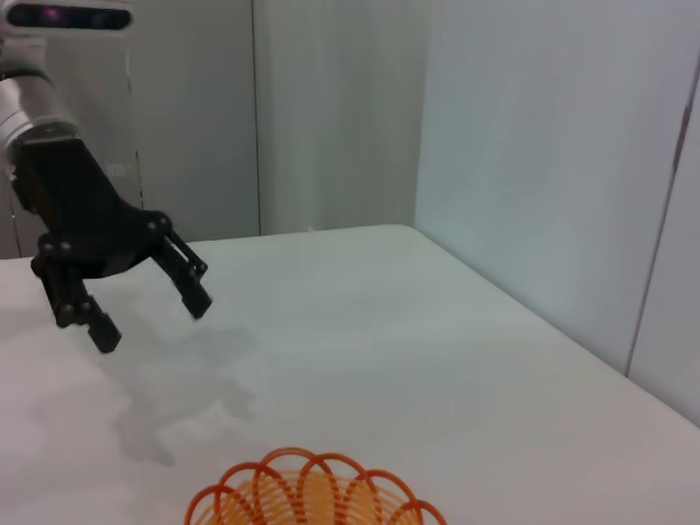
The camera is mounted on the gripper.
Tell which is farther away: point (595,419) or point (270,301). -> My answer is point (270,301).
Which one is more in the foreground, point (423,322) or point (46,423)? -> Point (46,423), it seems.
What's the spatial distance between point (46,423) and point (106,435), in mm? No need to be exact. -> About 47 mm, straight-line.
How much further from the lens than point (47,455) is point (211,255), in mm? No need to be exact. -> About 348 mm.
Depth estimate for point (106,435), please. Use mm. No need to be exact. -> I'd say 478 mm.
